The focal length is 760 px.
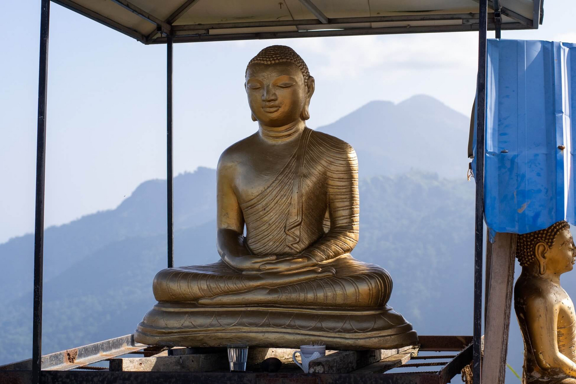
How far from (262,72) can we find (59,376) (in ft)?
8.11

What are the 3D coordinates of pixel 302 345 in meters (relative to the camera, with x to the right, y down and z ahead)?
(0.08, 0.84, 4.16)

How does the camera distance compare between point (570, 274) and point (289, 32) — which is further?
point (570, 274)

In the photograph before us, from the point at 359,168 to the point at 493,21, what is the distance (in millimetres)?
38089

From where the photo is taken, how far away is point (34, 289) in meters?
4.00

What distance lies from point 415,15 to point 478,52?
6.20 ft

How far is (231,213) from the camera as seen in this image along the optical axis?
5.39m

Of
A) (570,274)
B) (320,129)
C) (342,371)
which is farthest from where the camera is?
(320,129)

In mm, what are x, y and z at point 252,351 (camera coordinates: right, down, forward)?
(-222, 1012, 4812)

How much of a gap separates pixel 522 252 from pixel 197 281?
6.50ft

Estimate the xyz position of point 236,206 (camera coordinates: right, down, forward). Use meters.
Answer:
(-0.37, 0.10, 5.39)

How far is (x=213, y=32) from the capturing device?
239 inches

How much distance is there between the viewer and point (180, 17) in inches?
231

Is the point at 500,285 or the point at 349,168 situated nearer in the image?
the point at 500,285

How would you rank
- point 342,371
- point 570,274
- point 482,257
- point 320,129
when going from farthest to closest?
point 320,129 > point 570,274 > point 342,371 > point 482,257

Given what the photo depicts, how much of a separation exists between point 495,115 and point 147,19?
2833mm

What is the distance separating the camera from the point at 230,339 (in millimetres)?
4547

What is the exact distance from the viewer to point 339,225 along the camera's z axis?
5.16 metres

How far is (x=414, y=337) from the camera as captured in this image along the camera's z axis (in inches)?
181

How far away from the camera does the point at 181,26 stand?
234 inches

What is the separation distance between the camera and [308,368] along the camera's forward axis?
12.4 feet

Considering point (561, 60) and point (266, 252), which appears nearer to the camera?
point (561, 60)

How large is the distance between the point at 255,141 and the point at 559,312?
235 centimetres
